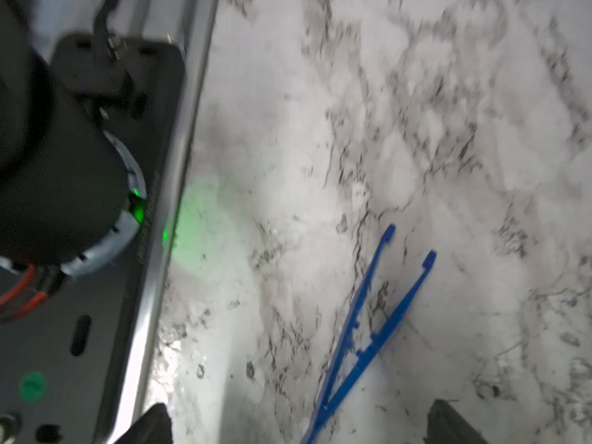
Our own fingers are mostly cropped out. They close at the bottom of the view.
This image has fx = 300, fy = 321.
the blue tweezers left-right offset from the fingertips:
1.7 cm right
the blue tweezers forward offset from the gripper tips along the gripper's axis:
3.1 cm
